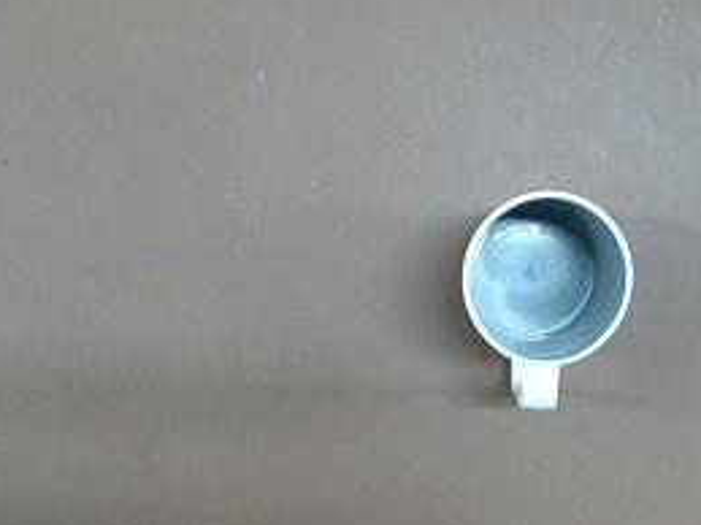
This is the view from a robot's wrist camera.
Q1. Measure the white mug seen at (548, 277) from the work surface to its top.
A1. Roughly 4.5 centimeters.

